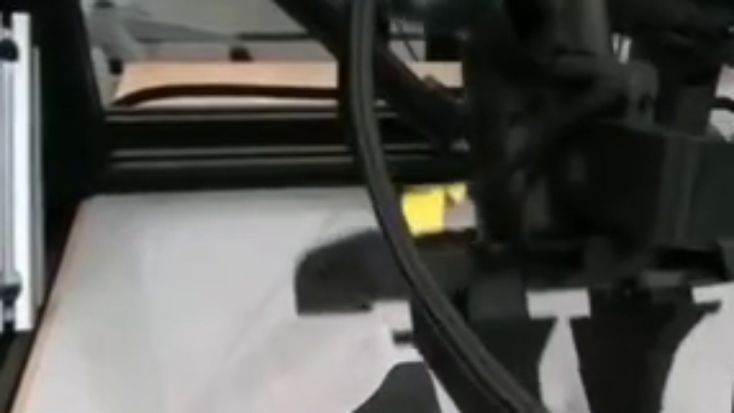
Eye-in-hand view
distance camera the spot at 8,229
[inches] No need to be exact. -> Around 17 inches.
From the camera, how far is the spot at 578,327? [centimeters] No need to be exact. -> Around 31 centimeters.
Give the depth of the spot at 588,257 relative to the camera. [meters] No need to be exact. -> Around 0.25 meters.
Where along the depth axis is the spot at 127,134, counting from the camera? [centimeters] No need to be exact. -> Around 54 centimeters.
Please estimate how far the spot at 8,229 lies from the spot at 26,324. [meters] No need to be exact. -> Around 0.05 meters.
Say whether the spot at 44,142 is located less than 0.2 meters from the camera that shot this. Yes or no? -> No.
